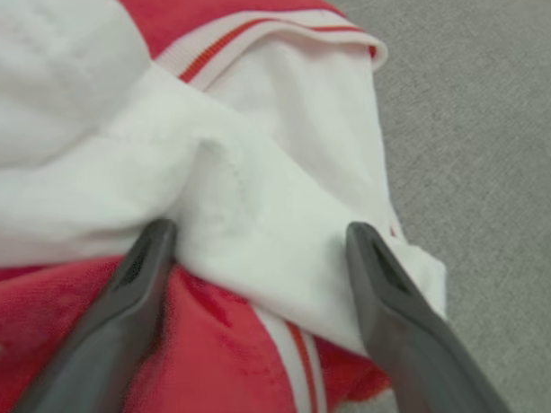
Next: the point at (146, 15) or the point at (215, 329), which is closer to the camera?
Of the two, the point at (146, 15) and the point at (215, 329), the one nearest the camera is the point at (215, 329).
Is the point at (481, 327) or the point at (521, 108) the nearer one?
Checking the point at (481, 327) against the point at (521, 108), the one with less depth is the point at (481, 327).
How far is the point at (119, 259) to the point at (481, 327) (cm)?
The straight-line distance between the point at (119, 259) and the point at (481, 327) is 11.7 cm.
Checking: how far is the point at (19, 123) from my camera right now (cm)?
The camera's distance to the point at (19, 123) comes out to 7.7 cm.
How far away does the point at (119, 259) sit from the point where this was shot (cm)?
From where the picture was taken, the point at (119, 259) is about 8.9 cm away.
What depth does the camera see the point at (84, 190) at (cm)?
From the look of it, the point at (84, 190) is 8.4 cm from the camera.
